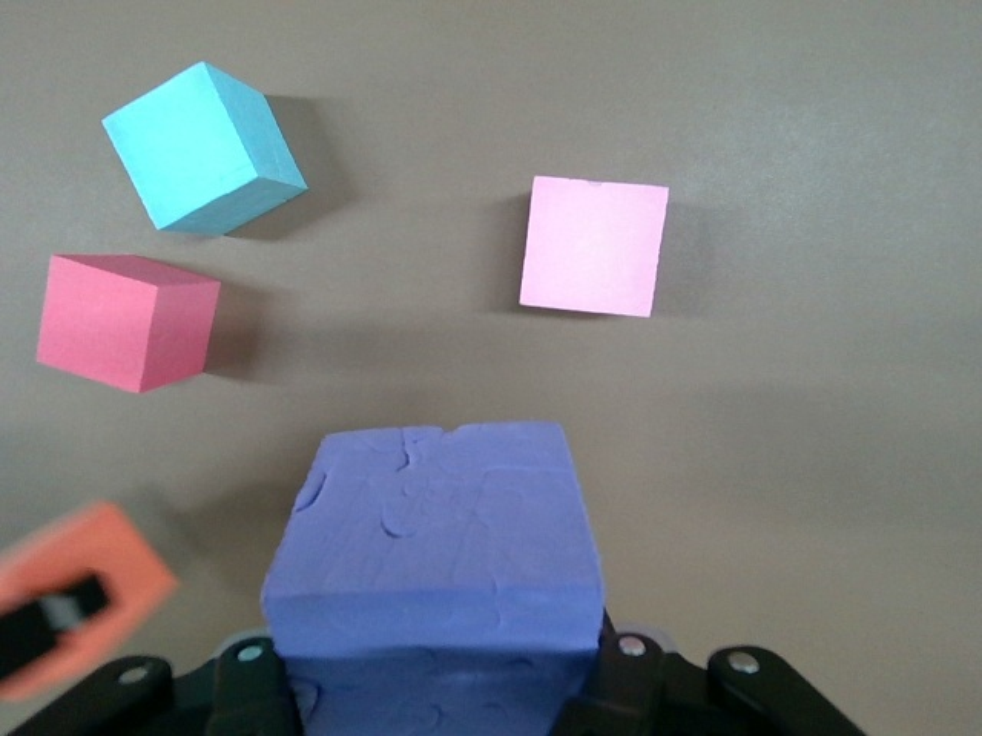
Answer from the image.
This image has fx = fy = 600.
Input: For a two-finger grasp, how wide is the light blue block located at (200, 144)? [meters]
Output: 0.081
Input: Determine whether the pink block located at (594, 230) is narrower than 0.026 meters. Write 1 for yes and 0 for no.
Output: 0
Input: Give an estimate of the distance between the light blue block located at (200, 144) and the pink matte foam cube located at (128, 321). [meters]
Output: 0.097
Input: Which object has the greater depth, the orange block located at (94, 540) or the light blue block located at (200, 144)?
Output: orange block
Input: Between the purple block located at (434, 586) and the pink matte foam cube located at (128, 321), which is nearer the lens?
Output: purple block
